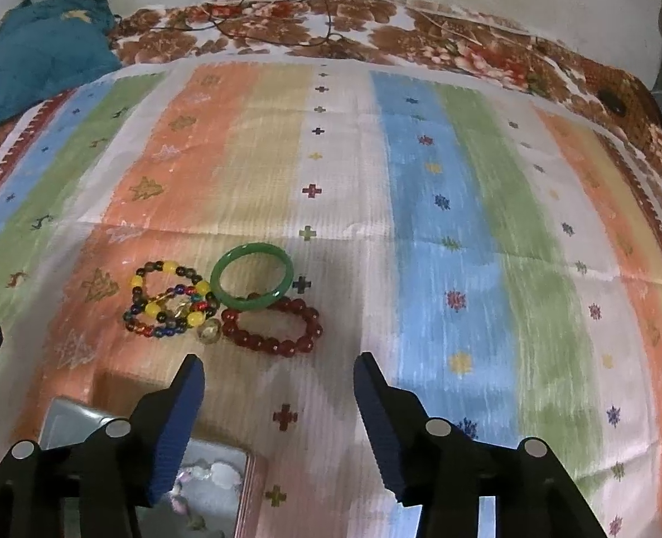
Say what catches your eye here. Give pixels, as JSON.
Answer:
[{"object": "green bangle", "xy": [251, 277]}, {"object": "red bead bracelet", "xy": [273, 327]}]

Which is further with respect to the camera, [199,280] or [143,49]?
[143,49]

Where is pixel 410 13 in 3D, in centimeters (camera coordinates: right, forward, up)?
(21.8, 65.4, 62.1)

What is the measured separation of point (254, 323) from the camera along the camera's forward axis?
27.1 centimetres

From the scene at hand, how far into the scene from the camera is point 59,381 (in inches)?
8.33

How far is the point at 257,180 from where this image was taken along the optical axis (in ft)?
1.187

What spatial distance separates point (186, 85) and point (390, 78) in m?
0.351

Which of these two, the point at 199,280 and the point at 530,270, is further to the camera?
the point at 530,270

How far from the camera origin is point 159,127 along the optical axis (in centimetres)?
41.5

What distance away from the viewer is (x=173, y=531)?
16.7 cm

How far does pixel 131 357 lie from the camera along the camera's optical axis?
0.785 ft

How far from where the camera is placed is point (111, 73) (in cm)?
53.5

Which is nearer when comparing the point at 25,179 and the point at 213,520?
the point at 213,520

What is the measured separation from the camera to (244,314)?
10.83 inches

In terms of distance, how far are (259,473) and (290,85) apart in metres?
0.521

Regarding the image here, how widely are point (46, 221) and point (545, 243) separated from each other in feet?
1.970

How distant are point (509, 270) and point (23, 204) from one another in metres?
0.616

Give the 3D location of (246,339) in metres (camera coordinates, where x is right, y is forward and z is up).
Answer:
(-0.066, 0.259, -0.055)
